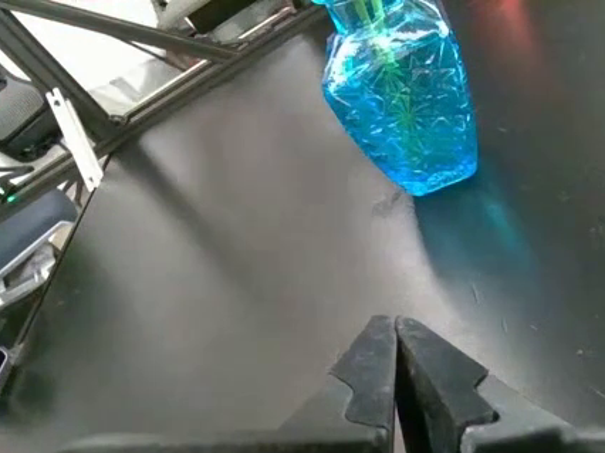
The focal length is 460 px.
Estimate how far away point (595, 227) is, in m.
0.21
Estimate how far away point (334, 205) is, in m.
0.32
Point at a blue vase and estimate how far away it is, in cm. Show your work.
Pixel: (408, 104)
Opposite edges: (326, 100), (469, 93)
Size in pixels = √((469 − 326)² + (100 − 93)²) = 143 px
True size ≈ 7.1 cm
Distance from the camera = focal length × true size ÷ size in pixels = 460 × 7.1 ÷ 143 = 22.8 cm
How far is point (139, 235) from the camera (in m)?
0.45
